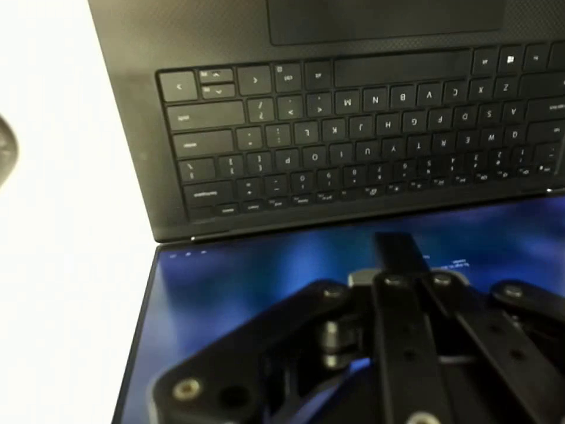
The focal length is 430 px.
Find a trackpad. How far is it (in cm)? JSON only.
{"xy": [307, 21], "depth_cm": 25.5}
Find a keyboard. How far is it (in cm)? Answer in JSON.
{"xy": [312, 131], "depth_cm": 28.8}
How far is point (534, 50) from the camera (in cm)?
29.4
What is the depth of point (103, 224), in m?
0.299
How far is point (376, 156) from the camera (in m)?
0.307
